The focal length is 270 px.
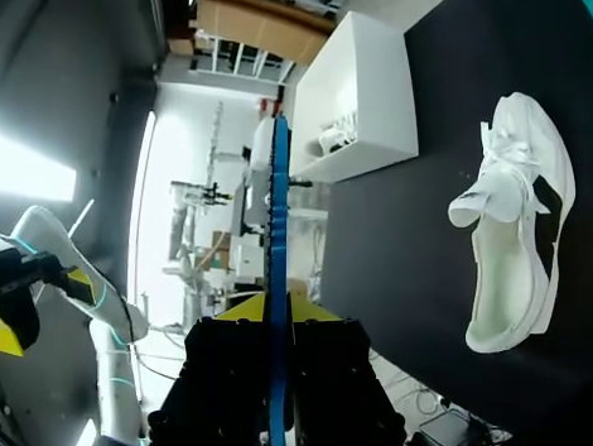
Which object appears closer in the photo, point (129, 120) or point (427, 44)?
point (427, 44)

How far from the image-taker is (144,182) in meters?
4.440

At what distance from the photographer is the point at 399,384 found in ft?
4.385

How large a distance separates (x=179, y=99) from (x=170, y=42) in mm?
1217

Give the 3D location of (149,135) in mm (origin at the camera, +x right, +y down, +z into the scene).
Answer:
(-2804, -1624, 4354)

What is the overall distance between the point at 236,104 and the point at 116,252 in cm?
381.2

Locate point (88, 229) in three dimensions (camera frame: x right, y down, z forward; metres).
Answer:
(-3.602, 0.203, 3.644)

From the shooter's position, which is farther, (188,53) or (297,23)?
(188,53)

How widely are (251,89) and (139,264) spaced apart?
4.153 metres

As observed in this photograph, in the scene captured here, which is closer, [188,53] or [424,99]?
[424,99]

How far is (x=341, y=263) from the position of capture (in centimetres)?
71.6

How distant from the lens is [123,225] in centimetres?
430.7

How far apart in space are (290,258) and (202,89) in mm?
3723

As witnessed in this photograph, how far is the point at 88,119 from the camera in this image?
3051 mm

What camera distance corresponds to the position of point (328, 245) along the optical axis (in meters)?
0.805

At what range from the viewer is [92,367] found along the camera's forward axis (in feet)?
11.396

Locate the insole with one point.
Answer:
(278, 281)

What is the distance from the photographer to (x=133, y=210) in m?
4.330
